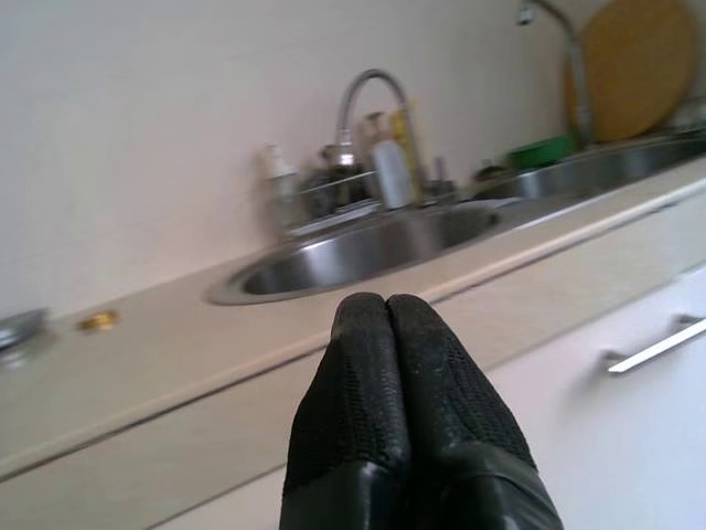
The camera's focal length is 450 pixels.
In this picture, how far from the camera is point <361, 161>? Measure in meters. roughly 0.898 meters
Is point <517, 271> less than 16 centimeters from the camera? no
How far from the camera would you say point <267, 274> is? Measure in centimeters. roughly 71.0 centimeters
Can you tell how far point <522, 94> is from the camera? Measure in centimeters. roughly 100.2 centimeters
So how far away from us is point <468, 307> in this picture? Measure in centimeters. roughly 34.3 centimeters
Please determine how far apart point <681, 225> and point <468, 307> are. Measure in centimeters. roughly 23.2 centimeters
